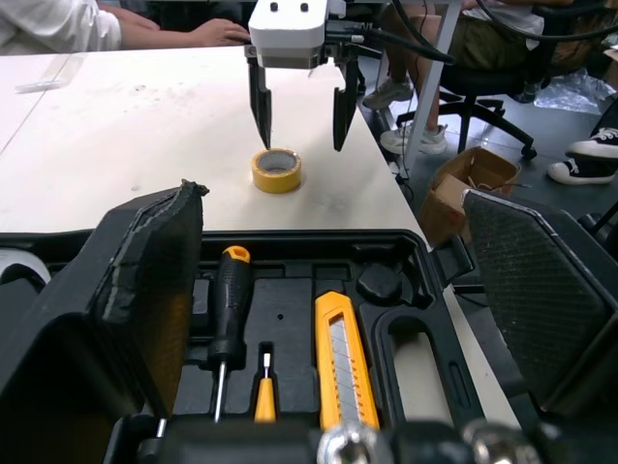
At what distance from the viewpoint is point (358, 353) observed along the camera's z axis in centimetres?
22.4

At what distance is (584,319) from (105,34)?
3.135 feet

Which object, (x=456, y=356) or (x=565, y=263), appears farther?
(x=456, y=356)

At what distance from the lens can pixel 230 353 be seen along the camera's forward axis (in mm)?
216

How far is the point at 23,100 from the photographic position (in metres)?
0.563

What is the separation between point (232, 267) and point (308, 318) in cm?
6.1

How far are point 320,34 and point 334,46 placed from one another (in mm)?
34

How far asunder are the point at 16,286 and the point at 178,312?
0.269 meters

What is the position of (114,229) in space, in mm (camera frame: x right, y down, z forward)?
(-34, -1, 66)

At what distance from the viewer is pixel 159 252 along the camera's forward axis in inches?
2.63

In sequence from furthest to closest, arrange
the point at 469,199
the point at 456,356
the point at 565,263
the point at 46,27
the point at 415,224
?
the point at 46,27 → the point at 415,224 → the point at 456,356 → the point at 469,199 → the point at 565,263

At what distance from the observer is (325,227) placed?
1.141 ft

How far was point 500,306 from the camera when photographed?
3.23 inches

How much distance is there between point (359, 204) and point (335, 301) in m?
0.146

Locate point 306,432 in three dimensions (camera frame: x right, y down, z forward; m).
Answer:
(0.000, 0.026, 0.050)

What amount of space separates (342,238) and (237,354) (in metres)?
0.111

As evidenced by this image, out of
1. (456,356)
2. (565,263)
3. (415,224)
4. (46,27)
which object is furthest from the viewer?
(46,27)

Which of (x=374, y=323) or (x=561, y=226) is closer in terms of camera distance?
(x=561, y=226)

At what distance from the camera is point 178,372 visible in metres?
0.077

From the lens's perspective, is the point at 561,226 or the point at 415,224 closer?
the point at 561,226

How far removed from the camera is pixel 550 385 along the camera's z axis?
0.219ft

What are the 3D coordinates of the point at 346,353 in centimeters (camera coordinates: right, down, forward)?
(2.2, 7.1, 22.4)

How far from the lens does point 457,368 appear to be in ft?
0.710
